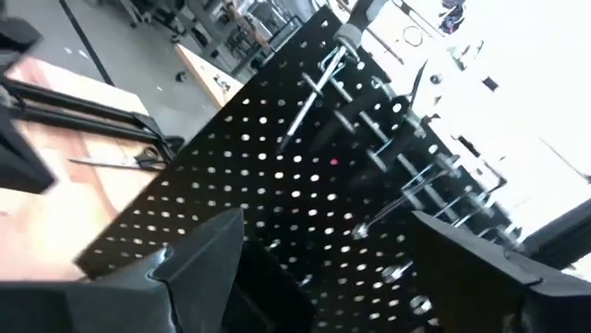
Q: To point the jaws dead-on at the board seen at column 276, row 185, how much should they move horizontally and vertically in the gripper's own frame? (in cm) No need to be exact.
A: Go 3 centimetres left and 7 centimetres down.
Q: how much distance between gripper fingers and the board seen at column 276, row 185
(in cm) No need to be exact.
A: I'd put it at 21 centimetres.
